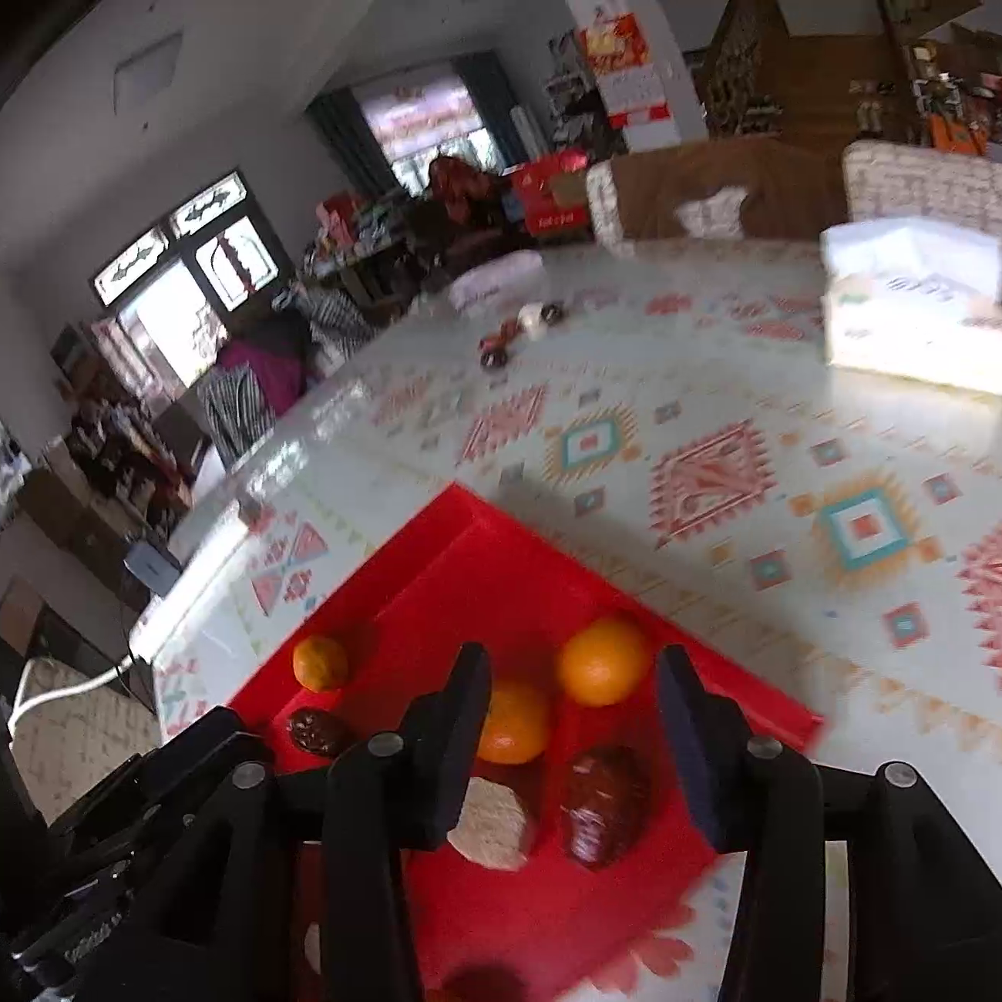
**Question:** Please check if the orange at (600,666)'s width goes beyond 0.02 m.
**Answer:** yep

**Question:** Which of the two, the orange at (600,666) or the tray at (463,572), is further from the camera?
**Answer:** tray

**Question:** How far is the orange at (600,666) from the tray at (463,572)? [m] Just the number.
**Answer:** 0.126

